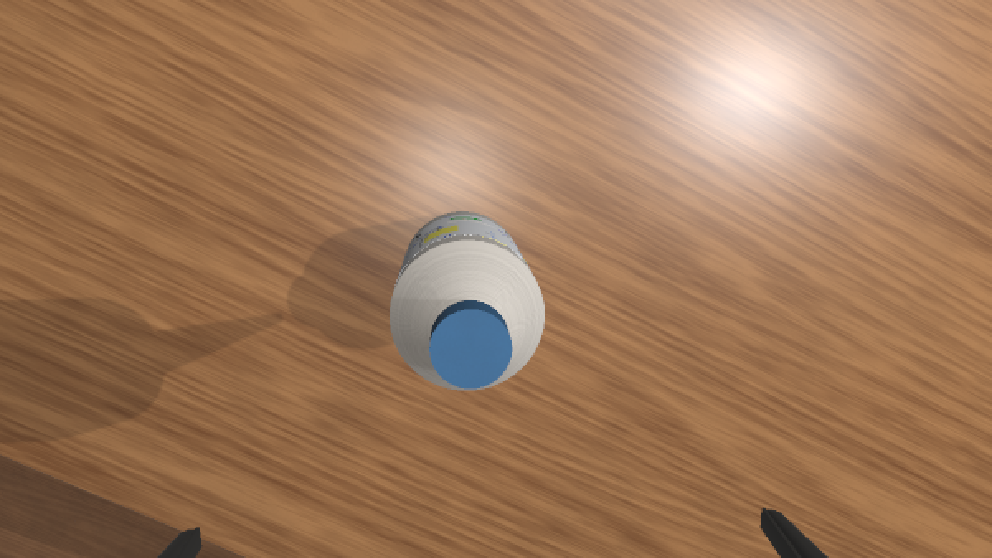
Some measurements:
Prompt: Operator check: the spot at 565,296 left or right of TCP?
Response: Right

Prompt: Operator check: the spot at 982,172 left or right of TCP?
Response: Right

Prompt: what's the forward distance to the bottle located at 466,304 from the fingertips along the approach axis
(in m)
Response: Approximately 0.127 metres

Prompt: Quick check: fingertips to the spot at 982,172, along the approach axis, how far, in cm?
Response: Approximately 27.3 centimetres

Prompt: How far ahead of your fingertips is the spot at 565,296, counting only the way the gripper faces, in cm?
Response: Approximately 26.3 centimetres

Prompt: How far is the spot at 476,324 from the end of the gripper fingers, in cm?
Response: Approximately 11.9 centimetres

